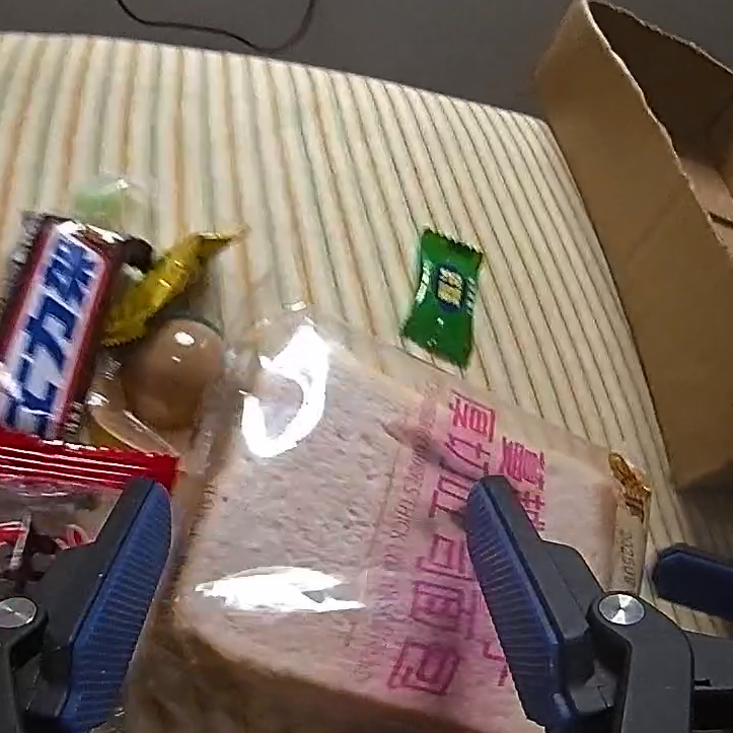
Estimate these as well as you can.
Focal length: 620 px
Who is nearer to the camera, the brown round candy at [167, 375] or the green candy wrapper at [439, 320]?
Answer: The brown round candy is in front.
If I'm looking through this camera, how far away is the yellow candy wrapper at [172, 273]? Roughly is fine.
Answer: It's 152 mm away.
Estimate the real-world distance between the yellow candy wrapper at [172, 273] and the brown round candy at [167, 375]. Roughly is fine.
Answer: About 26 mm.
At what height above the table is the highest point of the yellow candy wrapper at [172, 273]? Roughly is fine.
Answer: It reaches 21 mm.
